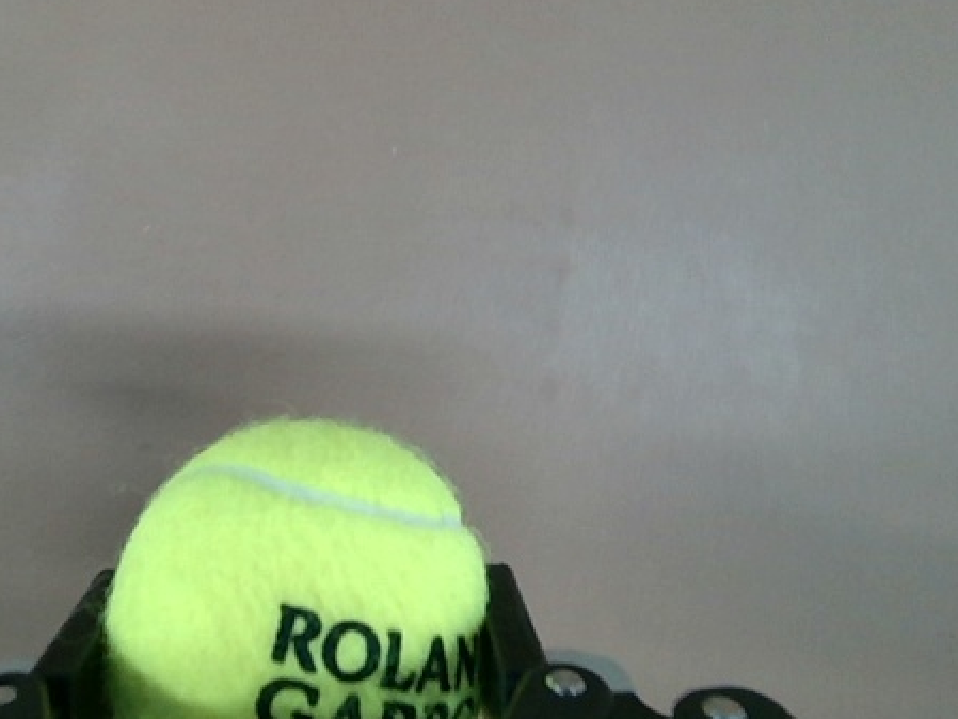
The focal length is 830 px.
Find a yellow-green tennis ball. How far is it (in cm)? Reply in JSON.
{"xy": [295, 615], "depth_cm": 12.0}
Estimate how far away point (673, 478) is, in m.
0.317
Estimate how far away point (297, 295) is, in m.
0.331
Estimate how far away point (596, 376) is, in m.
0.321
